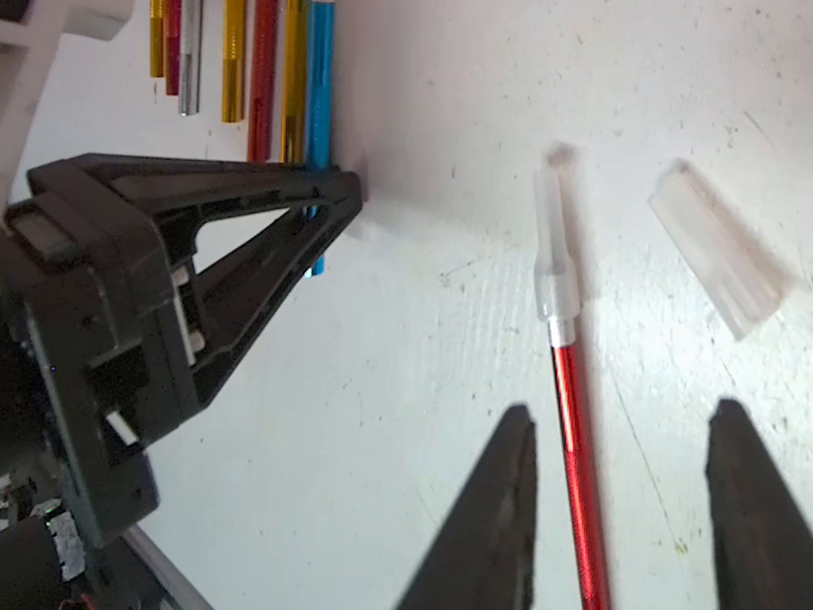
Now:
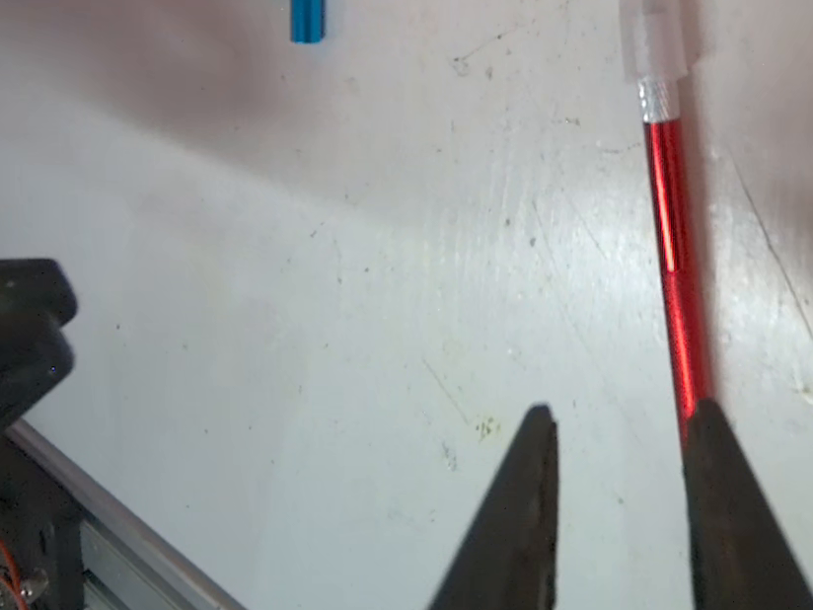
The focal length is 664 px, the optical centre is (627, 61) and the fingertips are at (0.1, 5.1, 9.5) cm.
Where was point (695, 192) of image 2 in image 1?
[586, 395]
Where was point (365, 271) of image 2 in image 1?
[379, 419]
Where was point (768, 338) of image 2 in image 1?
[635, 502]
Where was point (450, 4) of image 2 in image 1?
[438, 235]
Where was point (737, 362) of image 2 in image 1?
[617, 518]
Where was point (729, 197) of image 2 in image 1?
[609, 399]
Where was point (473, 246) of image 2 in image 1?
[450, 410]
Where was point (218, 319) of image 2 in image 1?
[276, 442]
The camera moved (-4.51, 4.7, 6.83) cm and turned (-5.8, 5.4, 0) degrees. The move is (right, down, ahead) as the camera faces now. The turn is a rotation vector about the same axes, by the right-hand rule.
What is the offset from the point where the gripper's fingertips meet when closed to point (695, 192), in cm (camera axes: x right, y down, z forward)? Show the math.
In image 1: (586, 395)
Lens distortion: small
With the camera's turn undone = (586, 395) rotated by (5.8, -5.4, 0) degrees = (526, 317)
Parallax in x = 526 - 695 = -169 px
Pixels from centre = 526 - 627 = -101 px
Depth = (focal length · move right - pixels from centre · move ahead) / parallax = (664 · (-4.51) - (-101) · 6.83) / (-169) = (-2994.64 - (-689.83)) / (-169) = -2304.81 / (-169) = 13.6 cm
Right of the camera ≈ 1.4 cm
Down from the camera ≈ 2.5 cm
Offset = (right, down, depth) - fingertips = (1.4, 2.5, 13.6) - (0.1, 5.1, 9.5) = (1.3, -2.6, 4.1) cm
Would closing now pinch that exact spot? no
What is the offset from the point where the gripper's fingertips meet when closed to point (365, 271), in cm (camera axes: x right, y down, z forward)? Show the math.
In image 1: (379, 419)
Lens distortion: small, but non-square pixels can throw off triangulation
Depth by eye ≈ 18.9 cm
Right of the camera ≈ -7.4 cm
Down from the camera ≈ 5.6 cm
Offset = (right, down, depth) - fingertips = (-7.4, 5.6, 18.9) - (0.1, 5.1, 9.5) = (-7.5, 0.5, 9.4) cm
Would closing now pinch that exact spot? no
